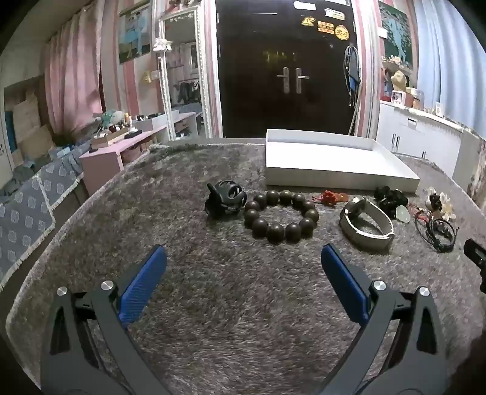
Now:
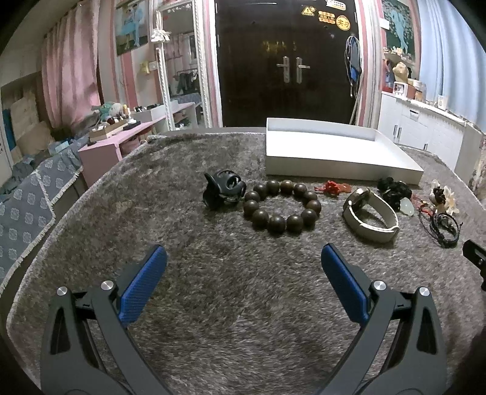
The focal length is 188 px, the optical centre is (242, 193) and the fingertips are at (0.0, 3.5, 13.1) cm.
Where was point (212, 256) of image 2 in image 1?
[214, 262]
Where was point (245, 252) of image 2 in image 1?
[245, 259]
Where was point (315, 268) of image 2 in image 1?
[313, 273]
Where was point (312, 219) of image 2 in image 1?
[310, 228]
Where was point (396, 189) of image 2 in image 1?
[392, 197]
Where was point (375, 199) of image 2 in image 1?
[371, 207]
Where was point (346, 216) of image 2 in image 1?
[343, 224]
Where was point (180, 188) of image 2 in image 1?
[183, 197]
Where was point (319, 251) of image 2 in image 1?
[317, 257]
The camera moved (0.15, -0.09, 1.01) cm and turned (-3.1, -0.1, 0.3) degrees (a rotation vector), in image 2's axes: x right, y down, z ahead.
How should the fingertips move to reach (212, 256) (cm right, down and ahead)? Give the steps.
Match in image 1: (214, 262)
Lens distortion: small
With the camera's turn undone = (214, 262) rotated by (3.1, 0.1, -0.3) degrees = (215, 251)
Shift in y = 251 - 256 = -5 px, too small to triangulate
Estimated depth ≈ 17.7 cm
Right of the camera ≈ -2.9 cm
Down from the camera ≈ 6.1 cm
Offset = (right, down, depth) - fingertips = (-2.9, 6.1, 17.7) - (0.0, 3.5, 13.1) = (-2.9, 2.6, 4.6) cm
Between the fingers? no
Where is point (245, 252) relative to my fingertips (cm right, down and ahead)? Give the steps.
Match in image 1: (245, 259)
Lens distortion: small
With the camera's turn undone = (245, 259) rotated by (3.1, 0.1, -0.3) degrees = (246, 248)
Shift in y = 248 - 252 = -4 px, too small to triangulate
Estimated depth ≈ 17.9 cm
Right of the camera ≈ 0.3 cm
Down from the camera ≈ 5.8 cm
Offset = (right, down, depth) - fingertips = (0.3, 5.8, 17.9) - (0.0, 3.5, 13.1) = (0.3, 2.3, 4.8) cm
Between the fingers? no
